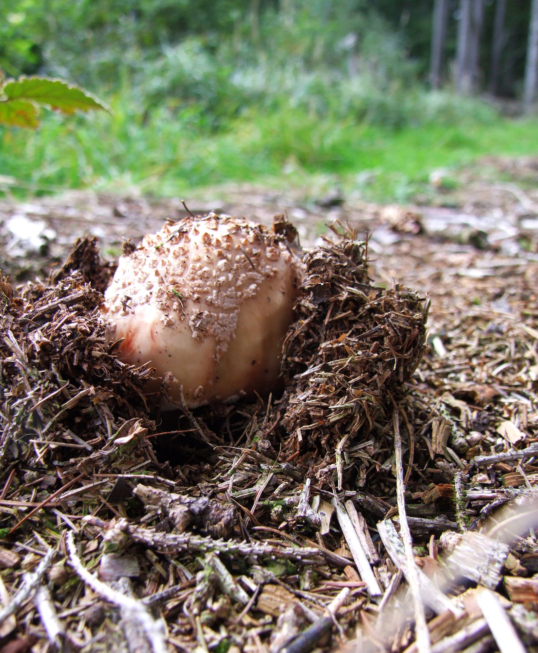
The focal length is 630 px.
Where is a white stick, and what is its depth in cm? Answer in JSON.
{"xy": [356, 549], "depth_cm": 14.6}
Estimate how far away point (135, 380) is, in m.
0.17
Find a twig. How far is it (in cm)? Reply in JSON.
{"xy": [209, 544], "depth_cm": 13.9}
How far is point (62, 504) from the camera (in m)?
0.15
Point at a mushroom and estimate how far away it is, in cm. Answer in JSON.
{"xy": [206, 307], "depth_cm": 17.5}
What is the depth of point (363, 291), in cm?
18.7
